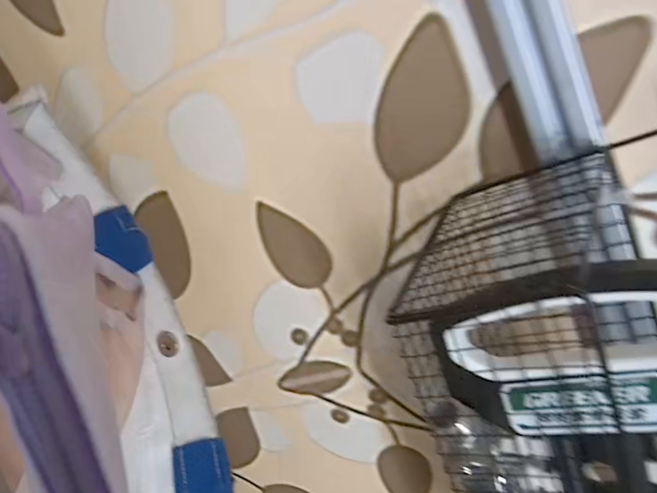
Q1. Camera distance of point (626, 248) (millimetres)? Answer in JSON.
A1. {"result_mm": 436}

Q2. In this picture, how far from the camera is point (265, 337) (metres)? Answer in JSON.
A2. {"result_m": 0.574}

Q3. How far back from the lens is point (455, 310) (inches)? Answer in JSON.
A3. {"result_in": 14.3}

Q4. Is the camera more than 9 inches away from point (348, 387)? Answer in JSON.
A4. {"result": true}

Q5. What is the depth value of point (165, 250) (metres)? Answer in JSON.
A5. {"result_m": 0.565}

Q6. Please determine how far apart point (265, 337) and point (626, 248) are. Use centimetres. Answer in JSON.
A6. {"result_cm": 27.4}

